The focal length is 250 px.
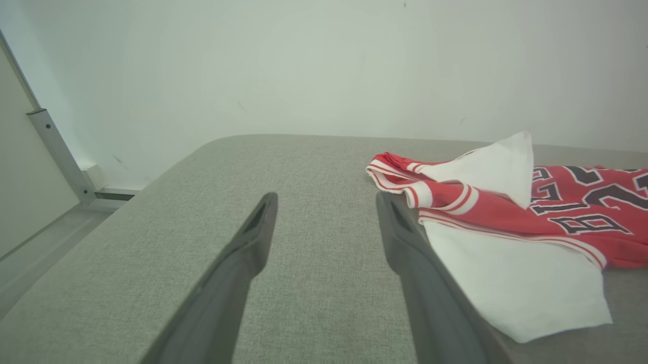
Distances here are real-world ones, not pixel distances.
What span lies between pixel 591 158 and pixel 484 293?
0.44 meters

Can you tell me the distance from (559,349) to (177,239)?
1.165 feet

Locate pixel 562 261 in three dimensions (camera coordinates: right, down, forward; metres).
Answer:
(0.201, 0.058, 0.198)

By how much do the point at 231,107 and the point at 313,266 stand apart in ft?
1.94

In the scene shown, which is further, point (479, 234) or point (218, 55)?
point (218, 55)

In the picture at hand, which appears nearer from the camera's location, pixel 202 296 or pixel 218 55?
pixel 202 296

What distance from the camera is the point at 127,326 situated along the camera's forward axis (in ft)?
0.64

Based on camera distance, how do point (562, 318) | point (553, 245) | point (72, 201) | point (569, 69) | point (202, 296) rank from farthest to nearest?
point (72, 201) → point (569, 69) → point (553, 245) → point (562, 318) → point (202, 296)

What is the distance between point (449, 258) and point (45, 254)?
1.09 metres

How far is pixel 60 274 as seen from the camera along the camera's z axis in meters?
0.25

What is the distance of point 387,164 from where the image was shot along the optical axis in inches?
12.89

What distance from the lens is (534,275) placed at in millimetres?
196

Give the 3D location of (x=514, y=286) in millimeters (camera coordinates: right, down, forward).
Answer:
(155, 77, 195)

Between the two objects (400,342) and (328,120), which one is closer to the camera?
(400,342)

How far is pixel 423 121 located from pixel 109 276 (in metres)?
0.69

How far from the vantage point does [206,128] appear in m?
0.72

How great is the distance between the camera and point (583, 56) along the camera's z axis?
0.53m

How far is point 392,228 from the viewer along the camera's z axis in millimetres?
92

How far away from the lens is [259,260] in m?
0.09

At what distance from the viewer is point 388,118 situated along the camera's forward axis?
2.143ft

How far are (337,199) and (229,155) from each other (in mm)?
248

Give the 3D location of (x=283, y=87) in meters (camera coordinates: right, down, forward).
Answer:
(-0.102, -0.273, 0.639)

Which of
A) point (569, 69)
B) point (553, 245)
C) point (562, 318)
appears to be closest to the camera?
point (562, 318)
